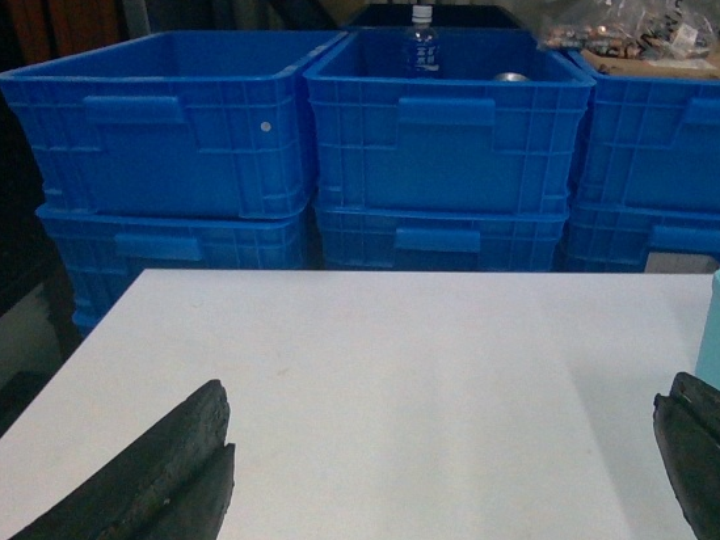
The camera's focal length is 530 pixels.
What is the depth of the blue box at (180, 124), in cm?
57.0
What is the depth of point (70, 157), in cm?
58.8
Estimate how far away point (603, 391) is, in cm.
45.6
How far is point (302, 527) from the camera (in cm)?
34.4
